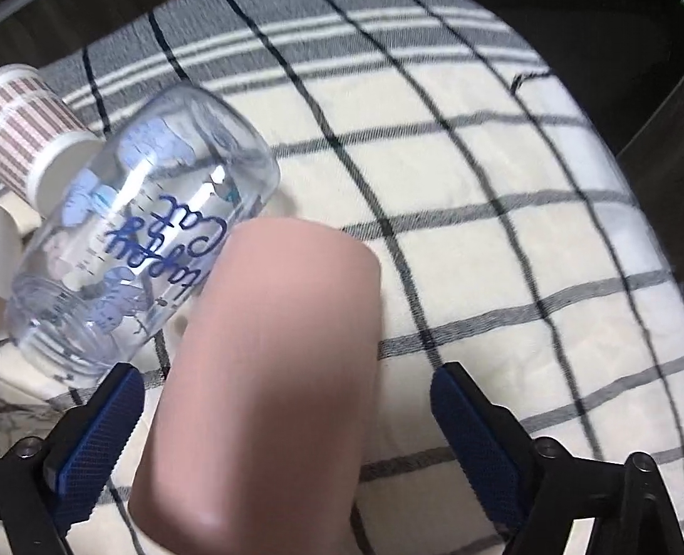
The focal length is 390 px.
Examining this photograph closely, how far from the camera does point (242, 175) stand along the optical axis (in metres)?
0.133

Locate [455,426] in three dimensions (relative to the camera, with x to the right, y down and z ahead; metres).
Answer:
(0.033, 0.041, 0.099)

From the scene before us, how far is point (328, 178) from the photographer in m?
0.188

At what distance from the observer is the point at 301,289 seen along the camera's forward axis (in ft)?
0.365

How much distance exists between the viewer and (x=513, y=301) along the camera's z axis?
171mm

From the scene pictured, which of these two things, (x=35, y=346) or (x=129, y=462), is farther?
(x=129, y=462)

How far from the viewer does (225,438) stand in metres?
0.092

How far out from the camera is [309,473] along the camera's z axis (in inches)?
3.73

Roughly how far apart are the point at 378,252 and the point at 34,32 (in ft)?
2.794

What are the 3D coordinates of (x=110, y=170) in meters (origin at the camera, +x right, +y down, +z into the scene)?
(-0.078, -0.037, 0.111)

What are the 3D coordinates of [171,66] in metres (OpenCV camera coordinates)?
(-0.111, -0.143, 0.213)

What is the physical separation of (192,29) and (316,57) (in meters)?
0.103

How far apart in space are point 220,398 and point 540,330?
0.478ft

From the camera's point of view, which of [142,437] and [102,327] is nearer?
[102,327]

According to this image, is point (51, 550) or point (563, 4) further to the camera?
point (563, 4)

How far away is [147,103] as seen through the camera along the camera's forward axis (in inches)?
4.78

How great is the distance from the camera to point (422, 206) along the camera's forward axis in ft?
0.604

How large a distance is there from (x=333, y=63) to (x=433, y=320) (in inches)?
6.35

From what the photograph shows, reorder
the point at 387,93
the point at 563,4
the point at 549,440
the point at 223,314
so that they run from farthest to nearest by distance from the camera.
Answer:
the point at 563,4 > the point at 387,93 > the point at 223,314 > the point at 549,440

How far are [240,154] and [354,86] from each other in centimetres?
10.9

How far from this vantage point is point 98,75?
0.216 m

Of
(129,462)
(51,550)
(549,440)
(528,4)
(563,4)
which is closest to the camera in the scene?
(51,550)

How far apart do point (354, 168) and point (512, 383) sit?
12.9 centimetres
